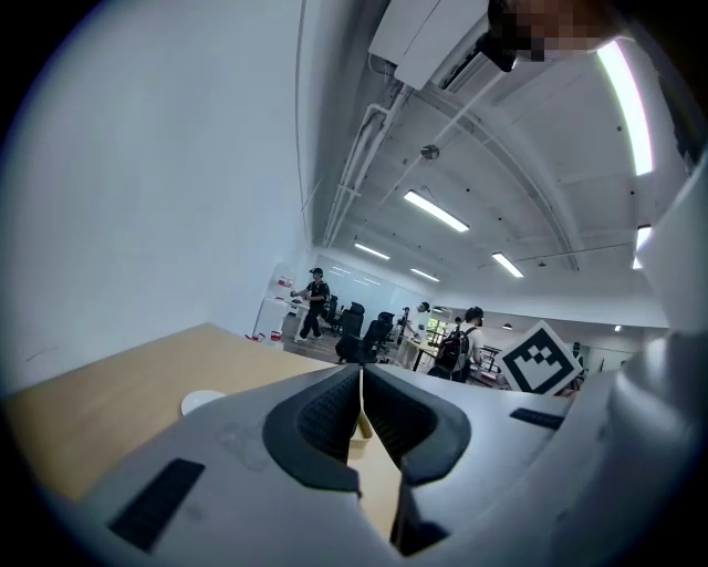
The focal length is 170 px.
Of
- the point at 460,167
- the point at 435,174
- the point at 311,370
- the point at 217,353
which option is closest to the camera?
the point at 217,353

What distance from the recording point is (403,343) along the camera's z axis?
134.75 inches

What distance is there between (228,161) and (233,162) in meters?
0.043

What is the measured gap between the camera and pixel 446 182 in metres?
2.406

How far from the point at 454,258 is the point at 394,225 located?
7.297 feet

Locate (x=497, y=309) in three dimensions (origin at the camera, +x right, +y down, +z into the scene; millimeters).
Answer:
(3824, 746, 3739)

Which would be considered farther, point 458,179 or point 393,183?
point 393,183

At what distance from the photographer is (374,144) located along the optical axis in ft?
4.589

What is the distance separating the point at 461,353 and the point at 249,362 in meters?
1.804

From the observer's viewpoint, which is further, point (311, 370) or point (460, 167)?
point (460, 167)

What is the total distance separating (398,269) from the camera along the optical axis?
494.4 cm

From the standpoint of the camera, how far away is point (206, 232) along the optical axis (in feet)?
1.784

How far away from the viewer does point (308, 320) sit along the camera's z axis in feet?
10.517

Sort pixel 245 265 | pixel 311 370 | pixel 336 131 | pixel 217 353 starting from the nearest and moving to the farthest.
pixel 217 353, pixel 311 370, pixel 245 265, pixel 336 131

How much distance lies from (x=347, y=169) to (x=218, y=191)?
1.769 meters

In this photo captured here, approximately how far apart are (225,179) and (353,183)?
197.6 cm

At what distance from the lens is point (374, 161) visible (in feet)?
8.280

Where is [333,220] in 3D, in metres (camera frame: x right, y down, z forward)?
(-0.486, -1.278, 3.338)

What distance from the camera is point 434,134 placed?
166.2 cm

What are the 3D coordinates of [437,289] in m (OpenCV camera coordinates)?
(2.576, 0.237, 5.031)

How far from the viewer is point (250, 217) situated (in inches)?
34.73

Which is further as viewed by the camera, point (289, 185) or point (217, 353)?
point (289, 185)

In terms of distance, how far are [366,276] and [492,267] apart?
382.0cm
